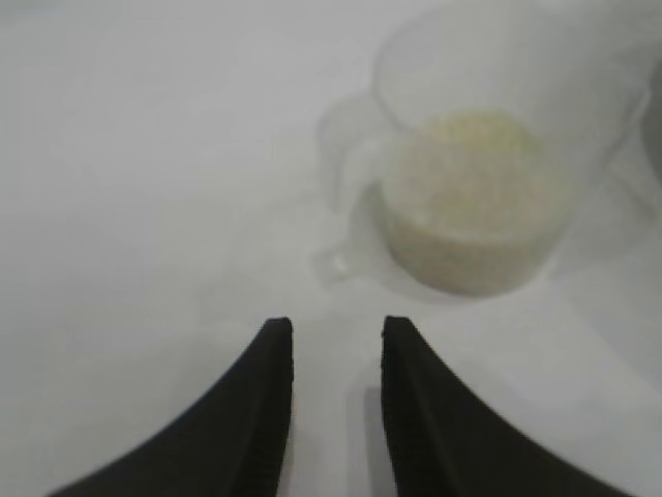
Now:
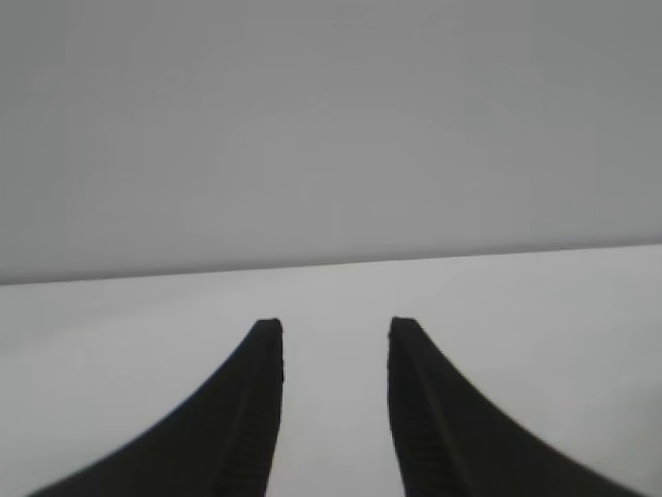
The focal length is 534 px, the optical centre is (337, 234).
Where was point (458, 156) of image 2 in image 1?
out of view
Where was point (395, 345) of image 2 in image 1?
on the gripper
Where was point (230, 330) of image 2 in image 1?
[109, 23]
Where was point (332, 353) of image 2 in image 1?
[233, 24]
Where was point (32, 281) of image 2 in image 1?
out of view
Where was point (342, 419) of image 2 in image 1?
[248, 84]
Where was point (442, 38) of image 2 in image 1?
out of view
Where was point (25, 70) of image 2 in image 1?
out of view
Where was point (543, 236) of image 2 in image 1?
out of view
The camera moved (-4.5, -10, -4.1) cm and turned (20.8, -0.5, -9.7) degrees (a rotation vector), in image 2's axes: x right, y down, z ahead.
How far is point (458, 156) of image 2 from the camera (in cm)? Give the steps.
In image 1: out of view, so can't triangulate
Depth by eye ≈ 44.3 cm
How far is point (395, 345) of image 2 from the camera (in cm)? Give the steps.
In image 1: it moves with the camera, so can't triangulate
Depth by eye ≈ 11.0 cm
